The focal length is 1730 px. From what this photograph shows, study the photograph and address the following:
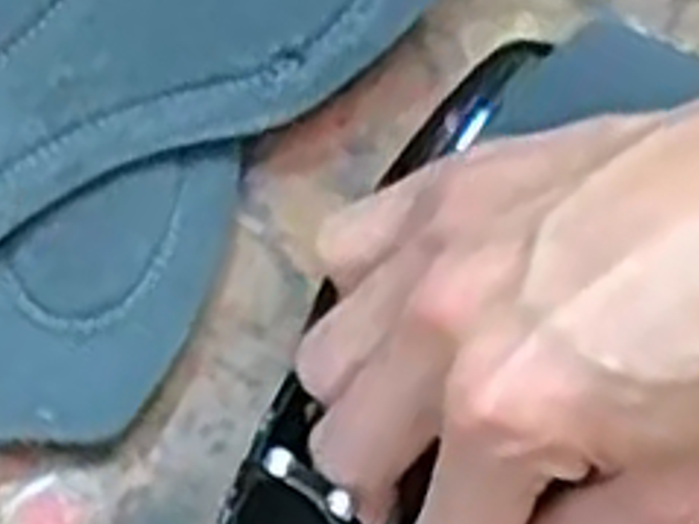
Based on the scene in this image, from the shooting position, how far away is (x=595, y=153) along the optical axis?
366 millimetres

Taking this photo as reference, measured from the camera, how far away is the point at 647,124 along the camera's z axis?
365 mm

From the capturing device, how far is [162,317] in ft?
1.463

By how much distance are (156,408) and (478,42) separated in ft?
0.445

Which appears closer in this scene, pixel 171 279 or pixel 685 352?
pixel 685 352

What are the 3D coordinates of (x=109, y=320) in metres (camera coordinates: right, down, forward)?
(-0.062, 0.015, 0.444)

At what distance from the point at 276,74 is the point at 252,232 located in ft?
0.143

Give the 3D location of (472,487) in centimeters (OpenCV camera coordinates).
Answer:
(2.5, 4.6, 35.9)

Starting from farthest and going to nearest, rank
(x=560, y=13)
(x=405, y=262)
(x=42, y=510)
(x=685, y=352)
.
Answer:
1. (x=560, y=13)
2. (x=42, y=510)
3. (x=405, y=262)
4. (x=685, y=352)

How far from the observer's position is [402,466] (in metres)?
0.386

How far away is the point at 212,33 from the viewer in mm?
454

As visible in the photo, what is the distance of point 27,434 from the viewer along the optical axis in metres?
0.430

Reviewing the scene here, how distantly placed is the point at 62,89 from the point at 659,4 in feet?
0.550

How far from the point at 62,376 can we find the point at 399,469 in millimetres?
99

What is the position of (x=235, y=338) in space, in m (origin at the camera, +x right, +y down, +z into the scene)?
(-0.030, 0.020, 0.452)

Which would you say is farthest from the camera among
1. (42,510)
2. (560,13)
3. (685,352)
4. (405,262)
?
(560,13)

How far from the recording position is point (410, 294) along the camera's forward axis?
1.202 feet

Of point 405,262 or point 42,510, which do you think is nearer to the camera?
point 405,262

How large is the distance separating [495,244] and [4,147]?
0.149m

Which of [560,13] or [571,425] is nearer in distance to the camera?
[571,425]

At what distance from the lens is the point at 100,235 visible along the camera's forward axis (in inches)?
17.74

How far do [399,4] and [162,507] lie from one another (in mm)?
144

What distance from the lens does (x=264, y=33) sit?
1.487ft
